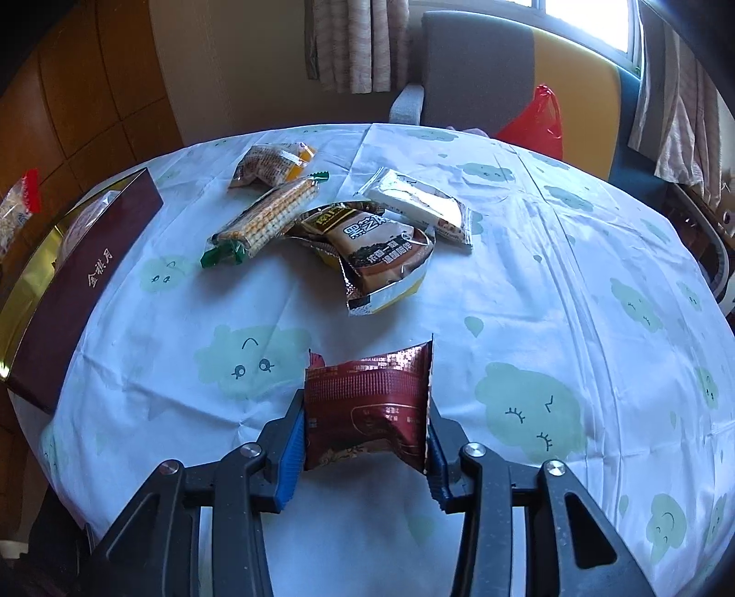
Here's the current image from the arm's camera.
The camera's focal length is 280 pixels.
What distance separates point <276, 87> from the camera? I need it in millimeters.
Approximately 966 millimeters.
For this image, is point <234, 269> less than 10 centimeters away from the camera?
no
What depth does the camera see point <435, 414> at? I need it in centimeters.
Estimated at 9.5 centimeters.
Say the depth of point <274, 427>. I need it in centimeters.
8.8 centimeters from the camera.
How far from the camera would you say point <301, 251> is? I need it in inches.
Approximately 7.4 inches.
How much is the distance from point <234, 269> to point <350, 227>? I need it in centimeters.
~9.0 centimeters
